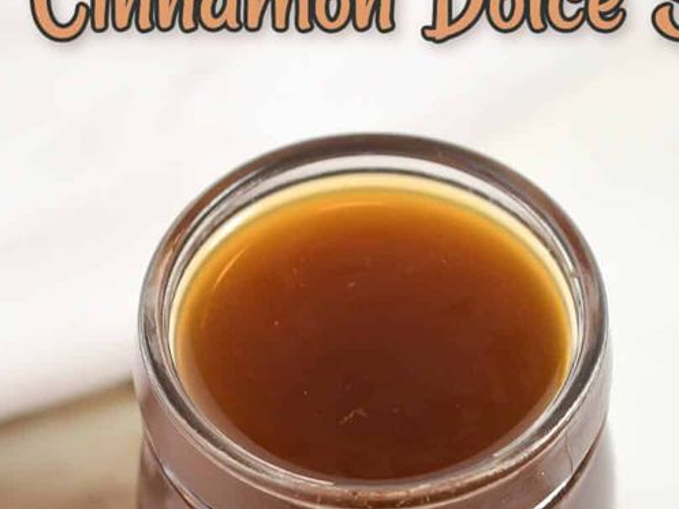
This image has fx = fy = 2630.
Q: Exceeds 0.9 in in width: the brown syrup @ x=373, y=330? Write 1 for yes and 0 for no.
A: 1
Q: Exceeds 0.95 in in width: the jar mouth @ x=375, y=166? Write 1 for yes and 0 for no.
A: 1
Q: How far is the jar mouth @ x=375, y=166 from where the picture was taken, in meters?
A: 0.288 m
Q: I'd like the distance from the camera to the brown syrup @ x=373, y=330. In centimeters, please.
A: 27.8 cm
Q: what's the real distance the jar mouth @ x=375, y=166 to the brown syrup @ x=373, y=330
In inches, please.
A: 0.8 in
